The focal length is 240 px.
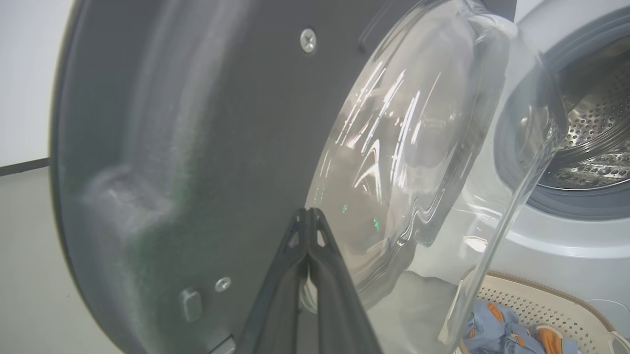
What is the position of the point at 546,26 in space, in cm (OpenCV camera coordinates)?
(29.0, -17.7, 28.8)

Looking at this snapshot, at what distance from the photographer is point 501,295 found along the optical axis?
1.594ft

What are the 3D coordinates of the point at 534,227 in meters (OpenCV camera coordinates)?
(0.398, 0.106, 0.426)

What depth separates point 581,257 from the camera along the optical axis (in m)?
0.412

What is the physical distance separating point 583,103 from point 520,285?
1.188 feet

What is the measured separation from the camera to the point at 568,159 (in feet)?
1.185

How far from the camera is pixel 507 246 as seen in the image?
46.0 cm

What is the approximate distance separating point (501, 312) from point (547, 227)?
0.193 metres

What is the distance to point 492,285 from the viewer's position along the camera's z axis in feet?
1.589

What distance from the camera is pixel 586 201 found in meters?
0.372

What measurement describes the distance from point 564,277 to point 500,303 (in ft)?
0.415

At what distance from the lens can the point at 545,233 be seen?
421 millimetres

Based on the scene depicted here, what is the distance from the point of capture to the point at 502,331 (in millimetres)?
439

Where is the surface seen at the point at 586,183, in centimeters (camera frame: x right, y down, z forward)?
(43.3, 2.4, 36.5)

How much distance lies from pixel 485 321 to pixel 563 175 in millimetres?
306

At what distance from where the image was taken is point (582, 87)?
306mm
